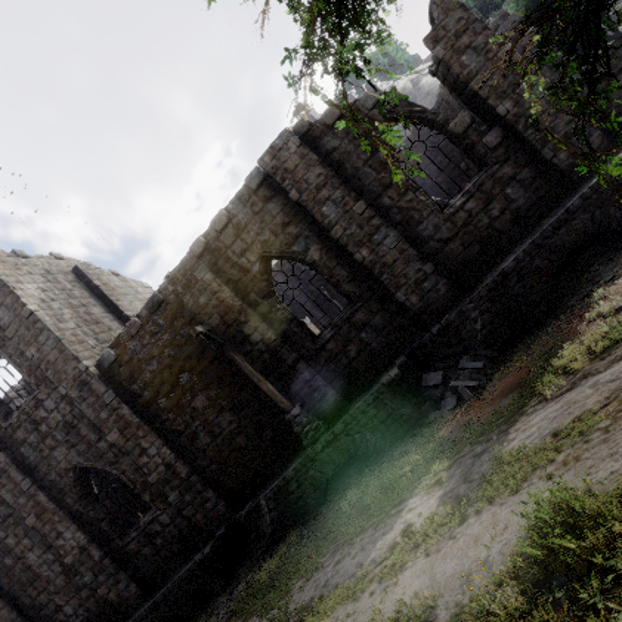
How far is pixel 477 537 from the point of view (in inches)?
254

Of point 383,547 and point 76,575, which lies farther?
point 76,575

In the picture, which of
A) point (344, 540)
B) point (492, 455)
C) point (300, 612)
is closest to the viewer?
point (492, 455)

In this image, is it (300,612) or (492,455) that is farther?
(300,612)

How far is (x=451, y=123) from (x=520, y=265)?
467 cm

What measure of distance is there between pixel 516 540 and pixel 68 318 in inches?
659

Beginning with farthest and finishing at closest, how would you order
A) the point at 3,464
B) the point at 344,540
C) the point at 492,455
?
1. the point at 3,464
2. the point at 344,540
3. the point at 492,455

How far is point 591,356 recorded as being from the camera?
8.42 m

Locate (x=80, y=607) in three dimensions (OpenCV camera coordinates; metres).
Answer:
(-8.64, 11.12, 16.39)

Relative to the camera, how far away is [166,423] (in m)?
15.5

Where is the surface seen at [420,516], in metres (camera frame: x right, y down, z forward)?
(1.92, 3.66, 8.22)

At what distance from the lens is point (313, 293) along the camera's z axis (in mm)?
29062

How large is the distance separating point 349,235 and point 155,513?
11435mm

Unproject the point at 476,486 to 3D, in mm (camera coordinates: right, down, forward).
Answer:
(2686, 2895, 7653)

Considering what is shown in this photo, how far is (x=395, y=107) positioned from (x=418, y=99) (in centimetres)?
6797

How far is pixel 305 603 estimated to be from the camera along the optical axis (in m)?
8.71

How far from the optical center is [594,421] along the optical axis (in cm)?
667

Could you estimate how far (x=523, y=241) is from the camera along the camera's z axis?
13343 mm

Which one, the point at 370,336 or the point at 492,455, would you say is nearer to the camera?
the point at 492,455

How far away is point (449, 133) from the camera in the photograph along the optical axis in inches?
560

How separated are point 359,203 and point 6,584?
18.9m

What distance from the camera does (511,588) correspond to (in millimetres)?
5340

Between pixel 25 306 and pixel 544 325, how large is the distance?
51.2ft
